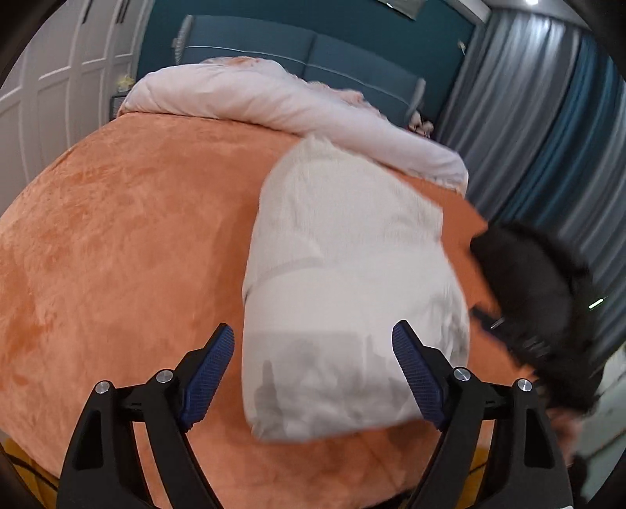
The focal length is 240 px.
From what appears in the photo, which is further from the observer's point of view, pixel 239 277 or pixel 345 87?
pixel 345 87

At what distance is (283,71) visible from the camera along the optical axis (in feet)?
3.289

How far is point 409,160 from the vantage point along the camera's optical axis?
2.968 feet

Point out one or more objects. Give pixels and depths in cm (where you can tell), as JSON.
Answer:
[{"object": "orange bedspread", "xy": [117, 255], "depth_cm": 25.1}, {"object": "white garment", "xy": [344, 282]}]

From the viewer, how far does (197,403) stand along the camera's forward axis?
0.227 feet

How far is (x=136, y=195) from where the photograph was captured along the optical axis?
1.112 feet

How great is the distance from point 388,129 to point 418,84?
3.693 ft

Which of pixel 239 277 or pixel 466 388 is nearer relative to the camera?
pixel 466 388

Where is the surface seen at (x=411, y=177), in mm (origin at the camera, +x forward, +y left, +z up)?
(931, -416, 369)

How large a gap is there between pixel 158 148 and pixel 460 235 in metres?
0.929

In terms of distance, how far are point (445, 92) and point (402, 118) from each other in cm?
62.5

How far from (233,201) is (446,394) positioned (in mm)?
431

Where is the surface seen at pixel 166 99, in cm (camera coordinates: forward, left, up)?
(63.0, 56.1, 62.6)

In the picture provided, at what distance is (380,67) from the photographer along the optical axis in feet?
4.179

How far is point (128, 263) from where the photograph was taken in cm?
25.2

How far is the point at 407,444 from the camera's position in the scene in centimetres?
21.1

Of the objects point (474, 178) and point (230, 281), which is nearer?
point (230, 281)

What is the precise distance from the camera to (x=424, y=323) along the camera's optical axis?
204mm
